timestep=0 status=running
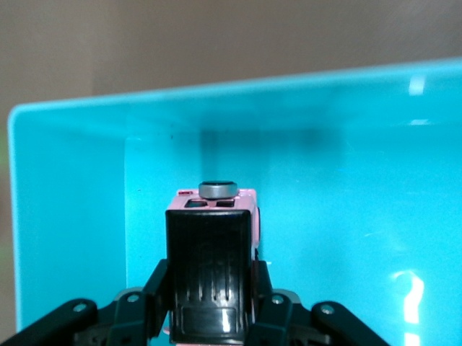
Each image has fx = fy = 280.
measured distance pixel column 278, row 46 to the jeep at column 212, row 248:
15.4 centimetres
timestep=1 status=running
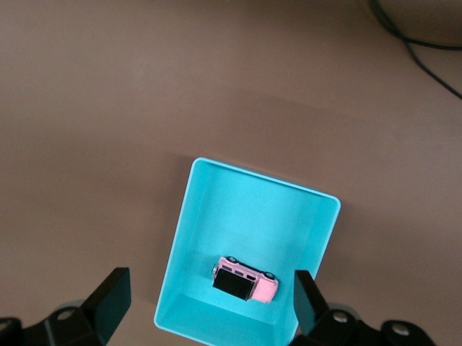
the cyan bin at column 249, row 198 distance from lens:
53.4 centimetres
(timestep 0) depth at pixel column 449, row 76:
11.7 centimetres
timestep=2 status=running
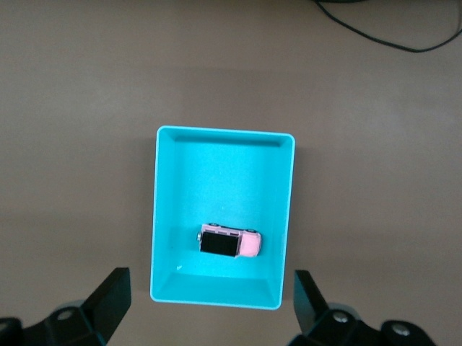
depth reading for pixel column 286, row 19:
55.4 centimetres
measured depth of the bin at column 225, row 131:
48.9 centimetres
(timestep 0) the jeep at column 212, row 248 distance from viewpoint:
13.3 centimetres
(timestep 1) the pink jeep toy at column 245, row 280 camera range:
50.6 centimetres
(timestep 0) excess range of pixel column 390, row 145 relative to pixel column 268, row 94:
4.2 centimetres
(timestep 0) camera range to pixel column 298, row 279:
20.7 centimetres
